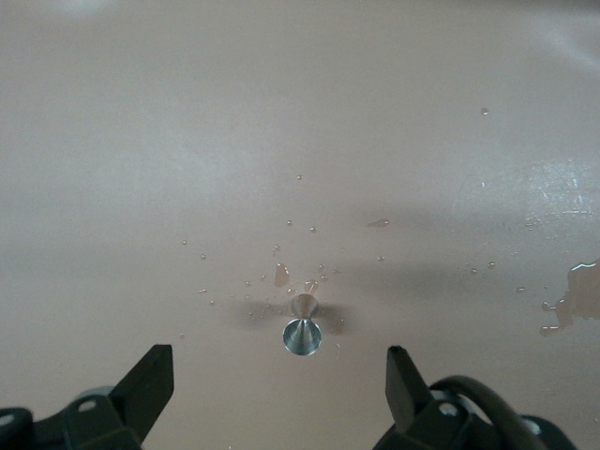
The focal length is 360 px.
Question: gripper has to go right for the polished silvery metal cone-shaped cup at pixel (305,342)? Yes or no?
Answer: Yes

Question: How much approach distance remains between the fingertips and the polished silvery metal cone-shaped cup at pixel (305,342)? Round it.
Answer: About 11 in

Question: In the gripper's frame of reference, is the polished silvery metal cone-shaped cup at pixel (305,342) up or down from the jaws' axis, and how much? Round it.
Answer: Down: 4 in

